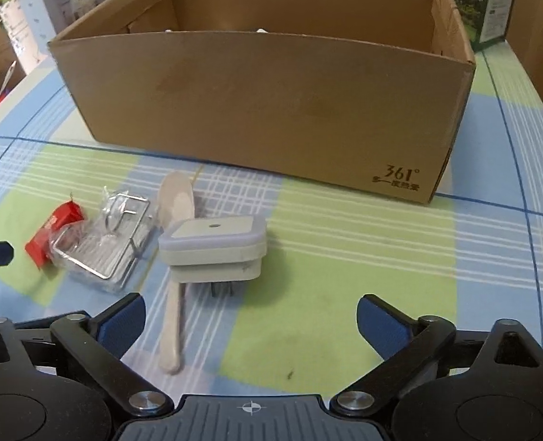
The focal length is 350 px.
Out of the point at (129, 168) and the box at (266, 89), which is closer in?

the box at (266, 89)

depth of the red packet at (48, 231)
In cm, please.

24.8 cm

What's the camera's distance to the plug adapter at (212, 250)? In cm, please.

19.8 cm

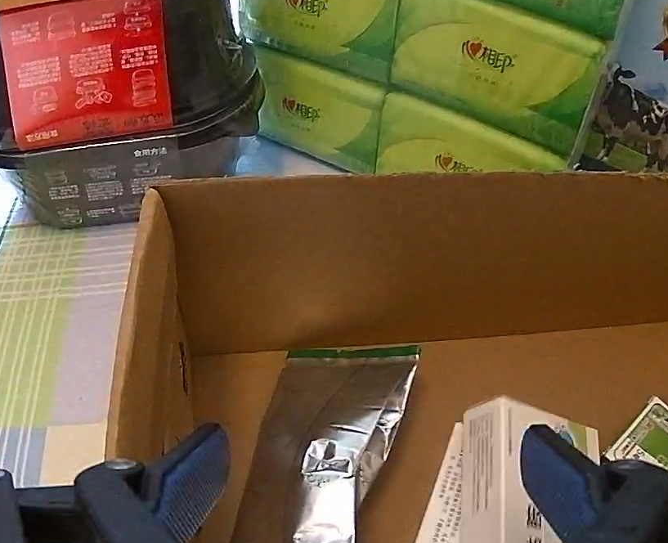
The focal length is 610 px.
Out of the cardboard box at (431, 258) and the point at (77, 239), which is closer in?

the cardboard box at (431, 258)

depth of the point at (407, 347)
In cm, please.

30.9 cm

What's the camera's distance to the point at (415, 388)? In cm, please.

34.3 cm

